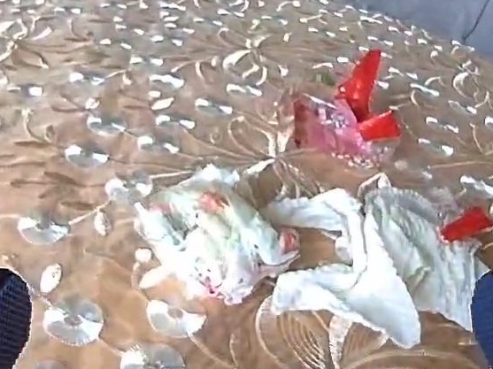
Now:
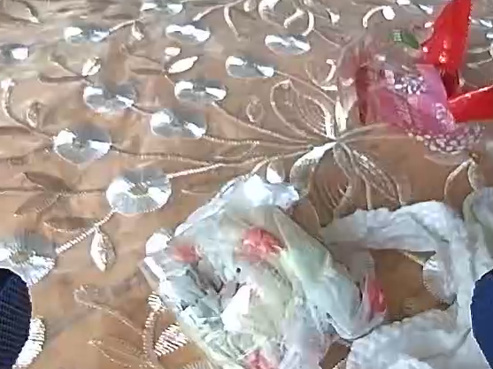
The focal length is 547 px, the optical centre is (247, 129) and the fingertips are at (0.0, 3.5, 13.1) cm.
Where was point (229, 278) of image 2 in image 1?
[191, 222]
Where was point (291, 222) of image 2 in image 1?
[234, 193]
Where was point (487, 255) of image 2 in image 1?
[373, 221]
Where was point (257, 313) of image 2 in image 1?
[208, 244]
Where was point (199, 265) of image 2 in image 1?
[171, 213]
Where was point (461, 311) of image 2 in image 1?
[356, 260]
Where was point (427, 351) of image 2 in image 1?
[331, 287]
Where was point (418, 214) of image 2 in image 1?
[327, 199]
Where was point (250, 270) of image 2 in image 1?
[204, 216]
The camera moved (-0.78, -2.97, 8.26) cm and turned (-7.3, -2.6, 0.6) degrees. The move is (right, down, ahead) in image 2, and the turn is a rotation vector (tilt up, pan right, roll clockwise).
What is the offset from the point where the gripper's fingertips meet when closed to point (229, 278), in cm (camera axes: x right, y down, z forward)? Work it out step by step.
In image 1: (191, 222)
Lens distortion: small
Without the rotation = (191, 222) rotated by (7.3, 2.6, -0.6) degrees = (217, 152)
Disparity in y = 152 − 278 = -126 px
Pixels from centre = 152 − 129 = 23 px
Depth = (focal length × move down − pixels from centre × move ahead) / disparity = (547 × (-2.97) − 23 × 8.26) / (-126) = (-1624.59 − 189.98) / (-126) = -1814.57 / (-126) = 14.4 cm
Right of the camera = (x − centre x) × depth / focal length = (229 − 247) × 14.4 / 547 = -0.5 cm
Down from the camera = (y − centre y) × depth / focal length = (278 − 129) × 14.4 / 547 = 3.9 cm
From the fingertips = (right, down, depth) − fingertips = (-0.5, 3.9, 14.4) − (0.0, 3.5, 13.1) = (-0.5, 0.4, 1.3) cm
If I closed now, would that point be between the fingertips? maybe
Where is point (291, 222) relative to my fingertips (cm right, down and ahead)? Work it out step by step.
In image 1: (234, 193)
Lens distortion: small
Without the rotation = (234, 193) rotated by (7.3, 2.6, -0.6) degrees = (259, 123)
Disparity in y = 123 − 222 = -99 px
Pixels from centre = 123 − 129 = -6 px
Depth = (focal length × move down − pixels from centre × move ahead) / disparity = (547 × (-2.97) − (-6) × 8.26) / (-99) = (-1624.59 − (-49.56)) / (-99) = -1575.03 / (-99) = 15.9 cm
Right of the camera = (x − centre x) × depth / focal length = (291 − 247) × 15.9 / 547 = 1.3 cm
Down from the camera = (y − centre y) × depth / focal length = (222 − 129) × 15.9 / 547 = 2.7 cm
From the fingertips = (right, down, depth) − fingertips = (1.3, 2.7, 15.9) − (0.0, 3.5, 13.1) = (1.3, -0.8, 2.8) cm
If I closed now, would that point be between the fingertips? no
